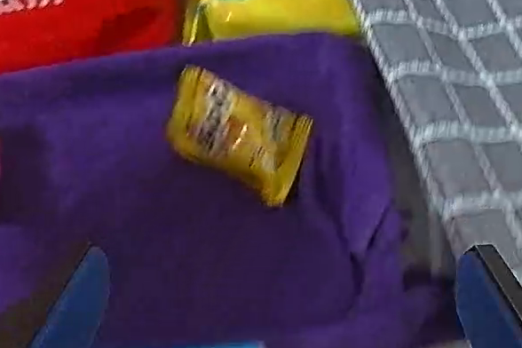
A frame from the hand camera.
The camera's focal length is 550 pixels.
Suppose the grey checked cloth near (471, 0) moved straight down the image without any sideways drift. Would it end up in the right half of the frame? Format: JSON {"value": "yes"}
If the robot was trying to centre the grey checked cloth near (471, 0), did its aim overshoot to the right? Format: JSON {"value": "no"}
